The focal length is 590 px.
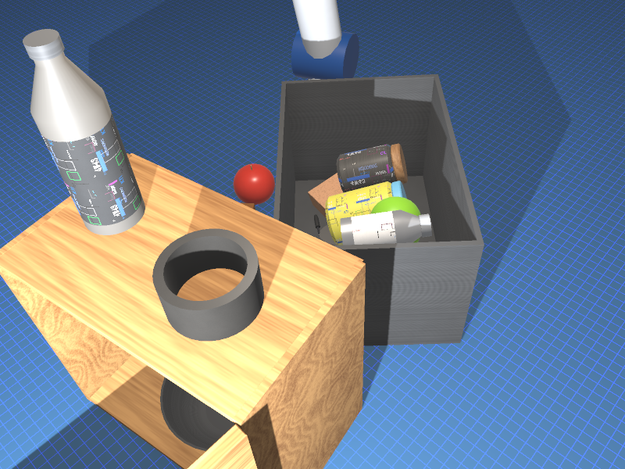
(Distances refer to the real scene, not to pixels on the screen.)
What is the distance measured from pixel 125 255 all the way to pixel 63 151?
0.405ft

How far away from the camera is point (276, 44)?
1496mm

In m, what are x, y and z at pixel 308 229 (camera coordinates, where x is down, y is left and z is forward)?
(-0.009, 0.008, 1.045)

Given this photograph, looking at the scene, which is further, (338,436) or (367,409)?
(367,409)

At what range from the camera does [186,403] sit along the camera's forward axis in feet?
2.629

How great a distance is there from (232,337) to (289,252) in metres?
0.111

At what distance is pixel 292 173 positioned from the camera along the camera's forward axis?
3.474 ft

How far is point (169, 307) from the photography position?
1.672 feet

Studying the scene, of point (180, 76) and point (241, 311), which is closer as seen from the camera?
point (241, 311)

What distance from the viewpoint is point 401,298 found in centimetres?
79.2

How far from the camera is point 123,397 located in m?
0.832

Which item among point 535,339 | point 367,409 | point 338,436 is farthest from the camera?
point 535,339

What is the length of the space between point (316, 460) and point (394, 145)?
50.6cm

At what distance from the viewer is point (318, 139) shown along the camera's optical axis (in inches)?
41.79

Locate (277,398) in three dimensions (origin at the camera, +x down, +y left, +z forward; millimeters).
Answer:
(146, 31, 523)

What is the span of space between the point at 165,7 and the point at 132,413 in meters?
1.250

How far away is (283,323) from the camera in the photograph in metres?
0.541
